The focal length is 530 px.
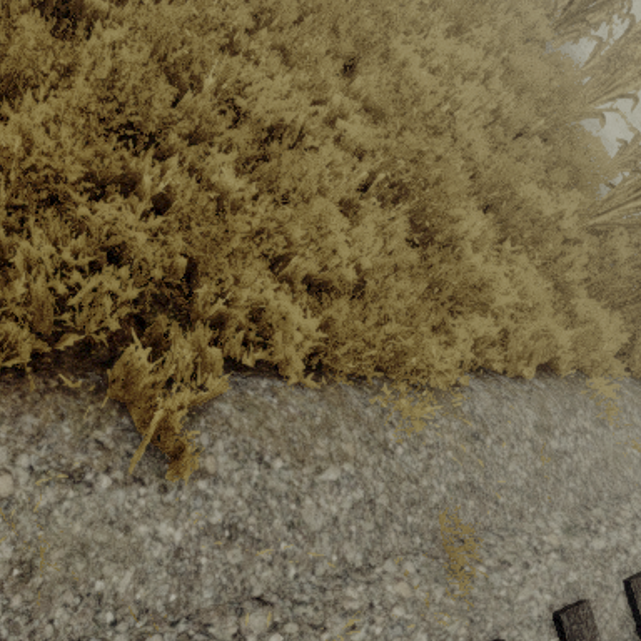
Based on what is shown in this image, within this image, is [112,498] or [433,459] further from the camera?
[433,459]

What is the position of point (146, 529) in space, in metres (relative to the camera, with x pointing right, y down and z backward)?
(-0.83, 0.99, -2.43)

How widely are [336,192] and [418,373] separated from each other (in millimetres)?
1633

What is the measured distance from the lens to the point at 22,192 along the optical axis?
2858 millimetres

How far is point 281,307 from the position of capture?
11.4 feet

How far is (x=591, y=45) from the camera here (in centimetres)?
1209

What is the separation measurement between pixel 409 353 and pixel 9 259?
9.28 feet

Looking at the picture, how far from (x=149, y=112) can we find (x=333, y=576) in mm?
3257

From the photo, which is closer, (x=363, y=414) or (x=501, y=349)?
(x=363, y=414)

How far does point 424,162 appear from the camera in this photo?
5030 millimetres

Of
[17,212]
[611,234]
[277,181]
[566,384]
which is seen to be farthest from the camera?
[611,234]

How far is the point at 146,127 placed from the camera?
12.5ft

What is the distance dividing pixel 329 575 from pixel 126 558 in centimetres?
119

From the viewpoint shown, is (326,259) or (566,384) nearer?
(326,259)

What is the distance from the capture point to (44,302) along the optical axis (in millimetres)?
2813

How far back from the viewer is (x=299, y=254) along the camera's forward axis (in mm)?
3977

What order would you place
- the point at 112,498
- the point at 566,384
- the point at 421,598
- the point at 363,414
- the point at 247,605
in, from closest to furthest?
1. the point at 112,498
2. the point at 247,605
3. the point at 421,598
4. the point at 363,414
5. the point at 566,384

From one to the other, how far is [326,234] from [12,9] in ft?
8.19

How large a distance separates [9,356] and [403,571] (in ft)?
8.47

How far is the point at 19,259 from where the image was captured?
2.68 m

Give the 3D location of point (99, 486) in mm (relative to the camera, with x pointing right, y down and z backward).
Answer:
(-1032, 772, -2362)

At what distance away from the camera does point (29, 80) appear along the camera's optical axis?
2967 millimetres

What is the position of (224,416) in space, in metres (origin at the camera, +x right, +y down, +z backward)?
(-0.55, 0.54, -2.97)
